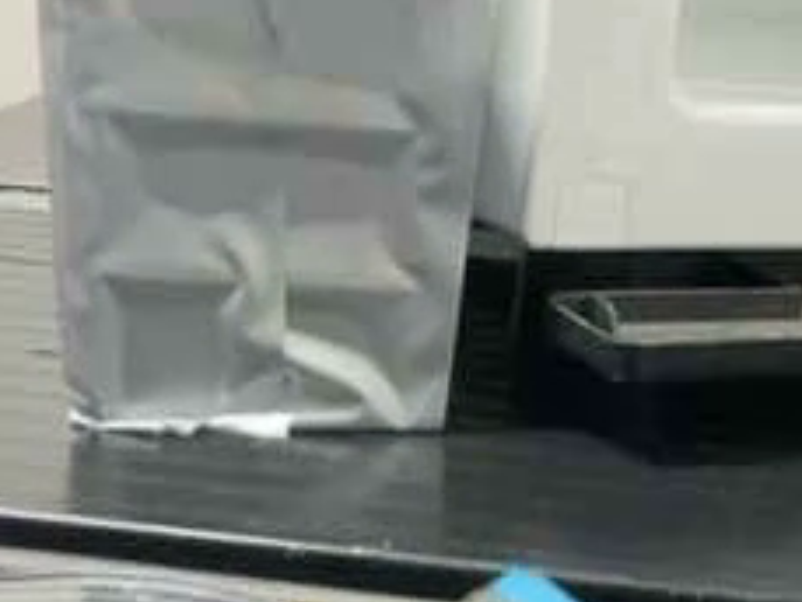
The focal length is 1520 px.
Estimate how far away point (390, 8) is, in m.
0.323
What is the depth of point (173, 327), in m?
0.342
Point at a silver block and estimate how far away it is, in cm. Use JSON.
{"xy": [257, 190], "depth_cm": 33.4}
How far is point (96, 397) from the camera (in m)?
0.346
